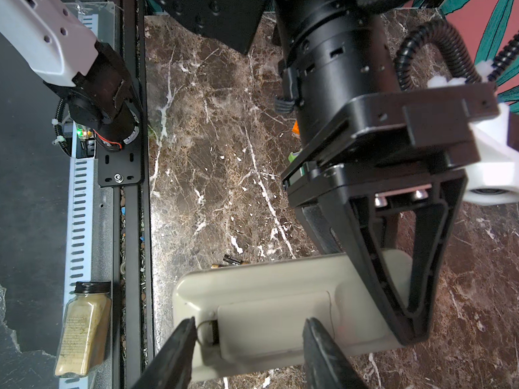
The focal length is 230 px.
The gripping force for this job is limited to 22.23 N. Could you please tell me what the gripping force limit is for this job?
22.23 N
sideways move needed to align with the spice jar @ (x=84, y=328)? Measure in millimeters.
left: 209
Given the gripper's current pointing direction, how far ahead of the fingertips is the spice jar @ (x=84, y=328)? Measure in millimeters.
132
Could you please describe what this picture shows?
A black robot arm reaches down to a pale beige, rounded rectangular object on a brown marble-patterned surface, with two dark gripper fingers at the bottom edge and a black-lidded jar of yellowish contents on the left.
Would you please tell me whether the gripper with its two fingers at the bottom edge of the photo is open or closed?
It is open, with its two fingers apart.
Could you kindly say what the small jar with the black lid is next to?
The jar is next to the black rail on the left side.
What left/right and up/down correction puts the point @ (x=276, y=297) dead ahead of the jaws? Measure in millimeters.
right: 15, then up: 0
